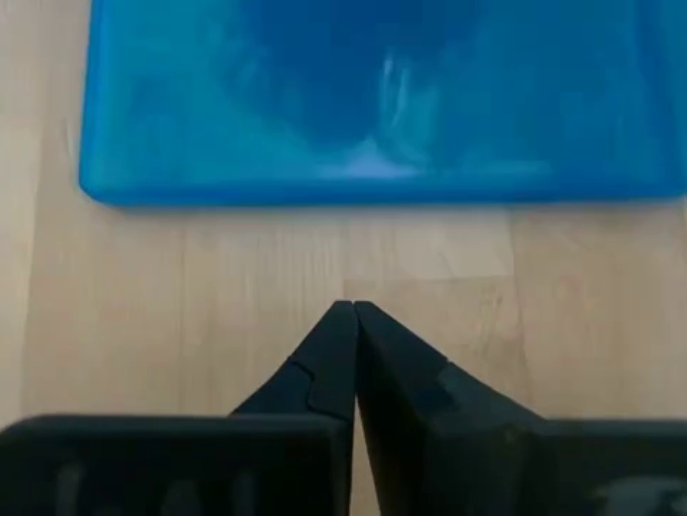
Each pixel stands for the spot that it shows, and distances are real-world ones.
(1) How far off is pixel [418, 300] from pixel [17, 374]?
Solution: 11.8 centimetres
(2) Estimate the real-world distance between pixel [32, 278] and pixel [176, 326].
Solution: 4.7 centimetres
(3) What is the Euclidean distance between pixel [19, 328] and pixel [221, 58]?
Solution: 10.1 centimetres
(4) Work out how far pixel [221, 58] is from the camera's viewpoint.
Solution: 13.8 centimetres
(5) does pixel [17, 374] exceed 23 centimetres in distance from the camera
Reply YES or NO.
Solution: NO
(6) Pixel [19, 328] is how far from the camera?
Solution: 12.8 centimetres
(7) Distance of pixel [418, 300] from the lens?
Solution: 13.3 centimetres
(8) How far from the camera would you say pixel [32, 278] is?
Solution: 13.1 centimetres
